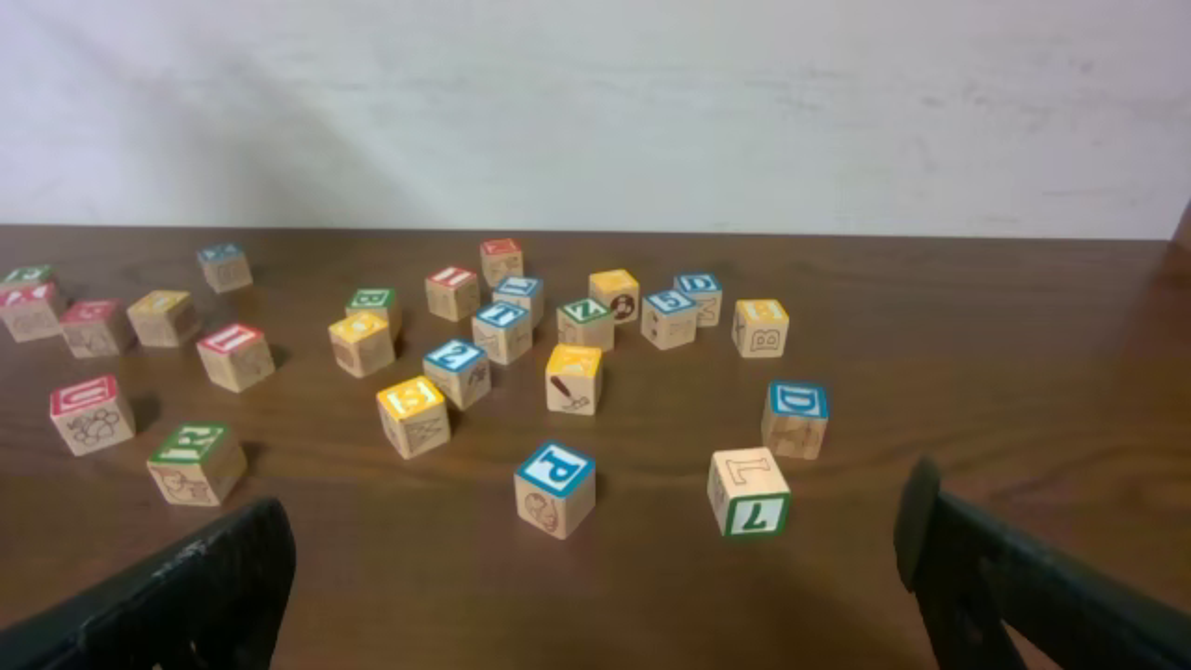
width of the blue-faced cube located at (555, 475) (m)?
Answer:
0.042 metres
